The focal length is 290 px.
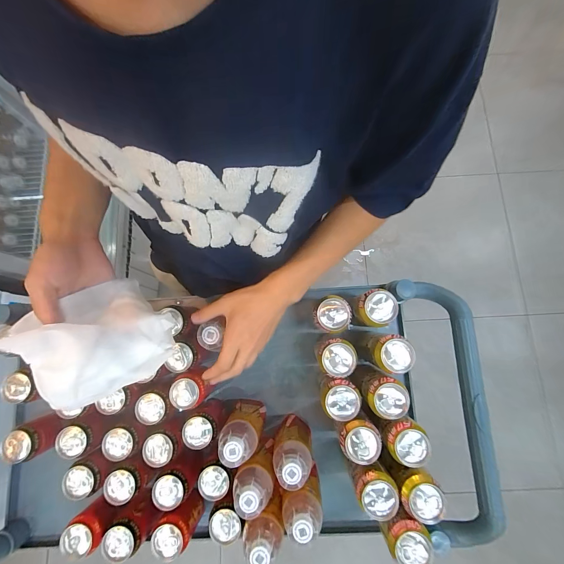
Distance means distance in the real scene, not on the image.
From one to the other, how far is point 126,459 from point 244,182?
21.39 inches

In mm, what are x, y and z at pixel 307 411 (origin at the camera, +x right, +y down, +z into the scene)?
(56, 287, 632)

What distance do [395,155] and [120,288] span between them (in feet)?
1.235

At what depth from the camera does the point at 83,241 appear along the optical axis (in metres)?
0.364

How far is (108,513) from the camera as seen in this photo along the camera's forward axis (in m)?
0.504

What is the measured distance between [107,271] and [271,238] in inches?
9.09

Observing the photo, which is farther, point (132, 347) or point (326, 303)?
point (326, 303)

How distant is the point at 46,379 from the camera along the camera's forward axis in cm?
30.5

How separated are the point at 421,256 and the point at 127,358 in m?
1.739

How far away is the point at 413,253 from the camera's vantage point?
68.15 inches

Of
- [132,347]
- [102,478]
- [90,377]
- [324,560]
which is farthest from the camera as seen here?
[324,560]

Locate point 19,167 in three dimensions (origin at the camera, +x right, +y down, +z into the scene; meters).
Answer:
(-0.848, -0.369, 0.921)

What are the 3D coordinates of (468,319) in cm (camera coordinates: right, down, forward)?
(32.8, 6.7, 50.3)

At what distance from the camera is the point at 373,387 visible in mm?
465

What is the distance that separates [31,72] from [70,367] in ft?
0.872

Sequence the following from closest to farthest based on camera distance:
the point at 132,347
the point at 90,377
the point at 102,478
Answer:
1. the point at 90,377
2. the point at 132,347
3. the point at 102,478

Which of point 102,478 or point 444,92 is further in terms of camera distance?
point 102,478

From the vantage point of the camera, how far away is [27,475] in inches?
24.03

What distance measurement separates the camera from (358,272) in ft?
5.182

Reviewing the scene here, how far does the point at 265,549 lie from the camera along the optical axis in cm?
41.3

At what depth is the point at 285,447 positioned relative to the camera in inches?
18.15

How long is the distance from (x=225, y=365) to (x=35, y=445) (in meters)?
0.409
